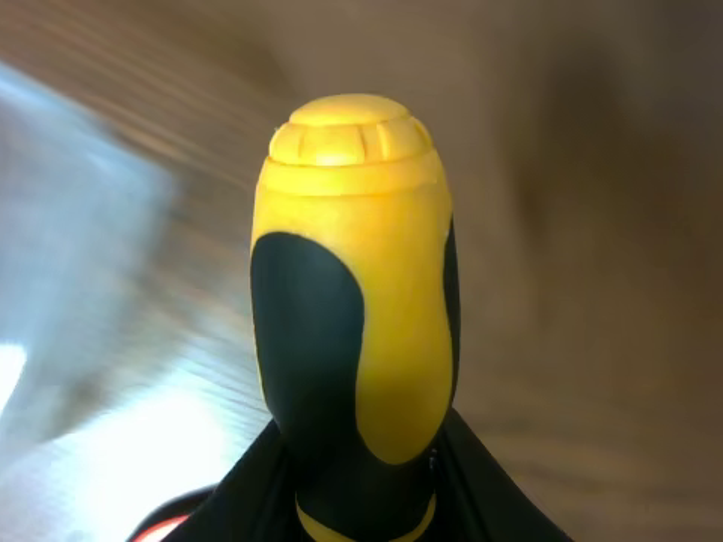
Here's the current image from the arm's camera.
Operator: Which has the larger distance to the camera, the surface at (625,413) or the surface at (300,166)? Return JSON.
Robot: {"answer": "surface at (625,413)"}
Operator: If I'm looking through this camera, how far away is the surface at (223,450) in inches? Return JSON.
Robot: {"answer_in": 10.2}
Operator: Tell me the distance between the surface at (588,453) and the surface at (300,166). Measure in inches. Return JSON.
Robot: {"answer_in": 10.2}
